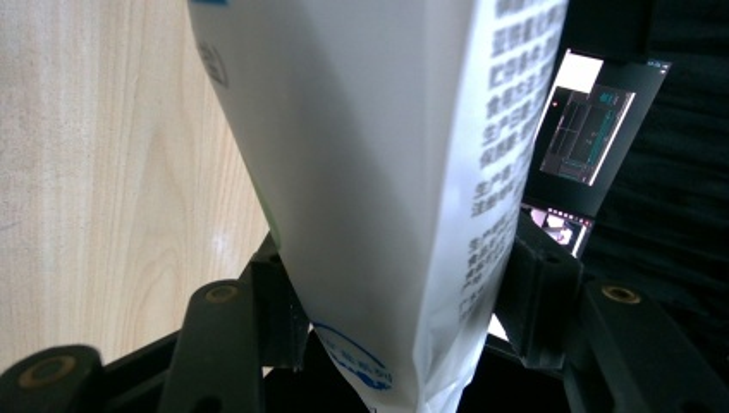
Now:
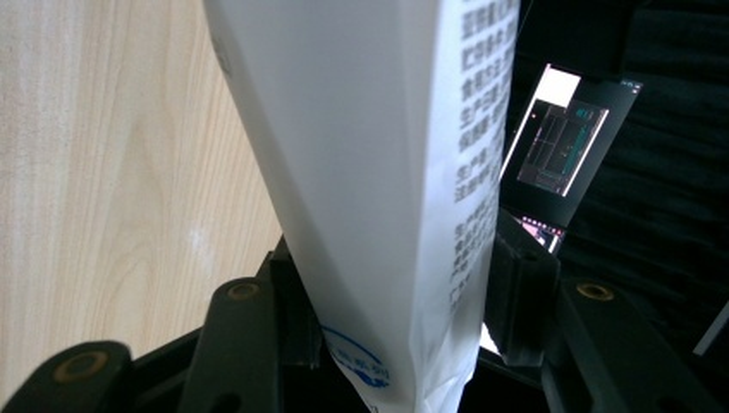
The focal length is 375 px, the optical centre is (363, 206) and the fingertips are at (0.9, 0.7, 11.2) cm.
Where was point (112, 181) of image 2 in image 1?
[135, 190]
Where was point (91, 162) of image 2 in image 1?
[114, 172]
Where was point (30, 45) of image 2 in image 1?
[49, 59]
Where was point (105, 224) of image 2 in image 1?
[131, 233]
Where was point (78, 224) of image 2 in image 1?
[104, 234]
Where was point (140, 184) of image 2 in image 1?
[162, 192]
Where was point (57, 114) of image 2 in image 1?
[79, 126]
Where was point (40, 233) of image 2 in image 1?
[69, 244]
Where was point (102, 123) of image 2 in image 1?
[122, 132]
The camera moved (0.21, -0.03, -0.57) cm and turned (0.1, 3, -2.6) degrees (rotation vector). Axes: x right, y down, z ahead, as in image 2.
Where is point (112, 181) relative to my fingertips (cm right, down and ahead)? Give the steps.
Same point in image 1: (135, 190)
Lens distortion: small
Corrected for the turn = (135, 190) rotated by (-0.1, -3, 2.6) degrees = (108, 179)
Disparity in x = 108 - 112 = -4 px, too small to triangulate
Estimated depth: about 19.4 cm
Right of the camera = (x - centre x) * depth / focal length = (112 - 363) * 19.4 / 375 = -13.0 cm
Down from the camera = (y - centre y) * depth / focal length = (181 - 206) * 19.4 / 375 = -1.3 cm
From the fingertips = (right, down, depth) - fingertips = (-13.0, -1.3, 19.4) - (0.9, 0.7, 11.2) = (-13.9, -2.0, 8.2) cm
Between the fingers? no
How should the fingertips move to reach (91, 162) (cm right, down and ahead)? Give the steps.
Same point in image 1: (114, 172)
Lens distortion: small
Corrected for the turn = (114, 172) rotated by (-0.1, -3, 2.6) degrees = (87, 159)
Disparity in x = 87 - 91 = -4 px, too small to triangulate
Estimated depth: about 18.0 cm
Right of the camera = (x - centre x) * depth / focal length = (91 - 363) * 18.0 / 375 = -13.1 cm
Down from the camera = (y - centre y) * depth / focal length = (162 - 206) * 18.0 / 375 = -2.1 cm
From the fingertips = (right, down, depth) - fingertips = (-13.1, -2.1, 18.0) - (0.9, 0.7, 11.2) = (-14.0, -2.8, 6.8) cm
Between the fingers? no
